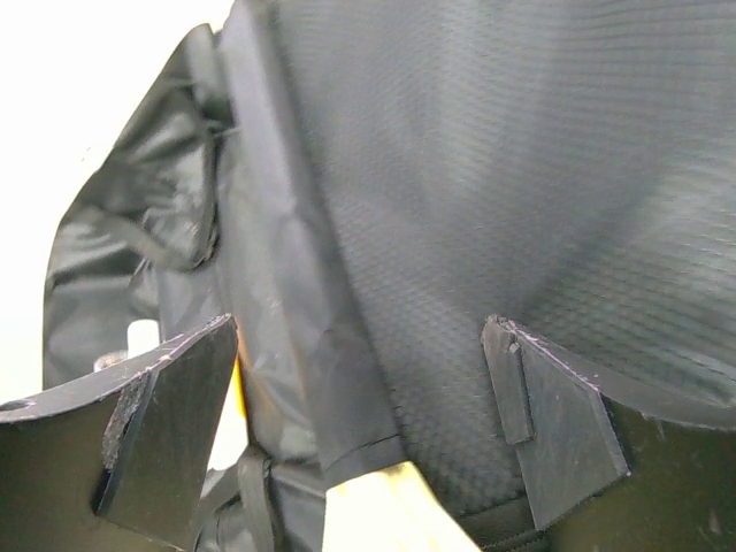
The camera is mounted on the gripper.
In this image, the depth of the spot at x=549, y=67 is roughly 145 mm.
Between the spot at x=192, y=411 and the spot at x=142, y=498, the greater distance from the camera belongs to the spot at x=192, y=411.
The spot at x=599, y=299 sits 127 mm from the camera.
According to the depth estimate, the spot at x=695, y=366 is 111 mm from the camera.
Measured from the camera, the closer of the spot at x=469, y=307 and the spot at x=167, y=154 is the spot at x=469, y=307.
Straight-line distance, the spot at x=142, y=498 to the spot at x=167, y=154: 389 mm.
